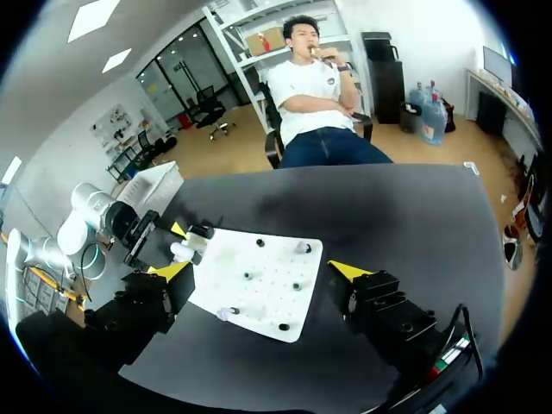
Q: Farther one, the spot at pixel (272, 186) or the bench at (405, 215)?
A: The spot at pixel (272, 186)
Q: Of the spot at pixel (190, 255) and the spot at pixel (135, 184), which has the smaller depth?
A: The spot at pixel (190, 255)
Q: Tell which is farther away: the spot at pixel (210, 89) or the spot at pixel (366, 106).
A: The spot at pixel (210, 89)
Q: How far into the scene is the spot at pixel (247, 169), counting from the camera?
A: About 1.917 m
Q: How distant is the spot at pixel (210, 89) from the bench at (405, 215)?
A: About 3.285 m
Q: Give the depth of the spot at pixel (162, 141) relative to the camera.
A: About 3.927 m
Q: I want to know how far the spot at pixel (247, 169) is from the spot at pixel (135, 184).
A: About 1.325 m
Q: Measure the spot at pixel (162, 141) to the spot at pixel (190, 255), straight line.
A: About 4.673 m
